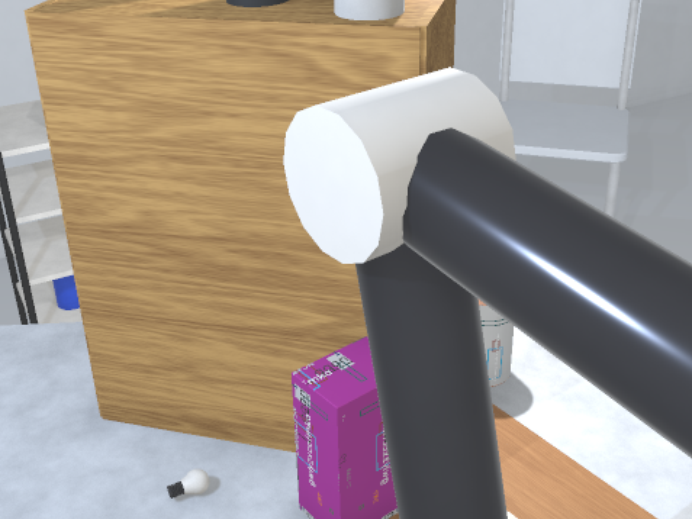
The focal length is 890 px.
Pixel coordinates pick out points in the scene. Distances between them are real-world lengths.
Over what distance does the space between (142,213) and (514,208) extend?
19.62 inches

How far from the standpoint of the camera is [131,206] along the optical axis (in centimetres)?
86.7

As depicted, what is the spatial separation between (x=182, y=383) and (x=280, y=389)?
11.5 centimetres

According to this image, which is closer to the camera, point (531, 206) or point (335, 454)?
point (531, 206)

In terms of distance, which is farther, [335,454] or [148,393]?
[148,393]

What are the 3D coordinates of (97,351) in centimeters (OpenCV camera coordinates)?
(-27.4, 10.2, 97.4)

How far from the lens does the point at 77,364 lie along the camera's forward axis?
3.668 feet

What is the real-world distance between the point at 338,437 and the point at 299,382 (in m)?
0.062

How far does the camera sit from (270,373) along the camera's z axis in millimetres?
925

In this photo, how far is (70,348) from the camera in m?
1.149

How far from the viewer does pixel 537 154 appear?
104.46 inches

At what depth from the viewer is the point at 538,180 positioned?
18.78 inches

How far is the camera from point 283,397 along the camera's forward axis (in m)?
0.937

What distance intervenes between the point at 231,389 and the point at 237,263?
159 millimetres

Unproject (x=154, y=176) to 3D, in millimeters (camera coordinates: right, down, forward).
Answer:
(-184, -80, 843)

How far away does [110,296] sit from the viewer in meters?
0.931

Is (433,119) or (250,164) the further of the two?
(250,164)
